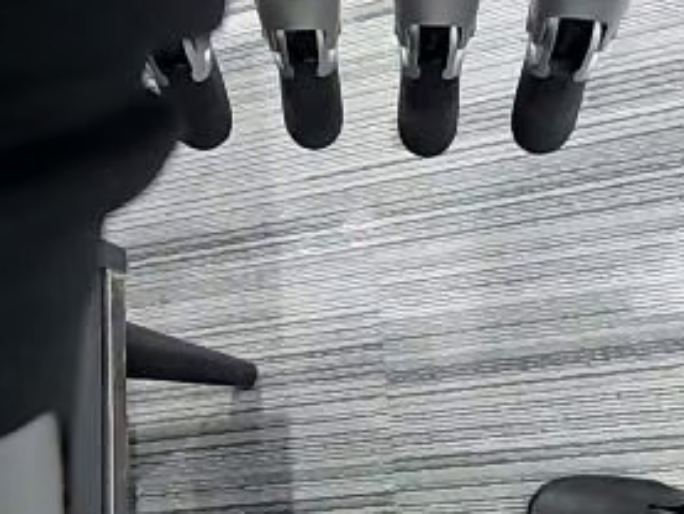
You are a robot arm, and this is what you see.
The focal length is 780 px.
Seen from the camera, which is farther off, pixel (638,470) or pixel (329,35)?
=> Pixel (638,470)
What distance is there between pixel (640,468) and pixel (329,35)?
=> 0.469 m
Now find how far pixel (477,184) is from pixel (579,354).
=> 0.161 m
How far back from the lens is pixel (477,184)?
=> 0.635 m
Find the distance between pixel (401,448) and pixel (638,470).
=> 0.175 m
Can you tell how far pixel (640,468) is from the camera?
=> 0.536 m
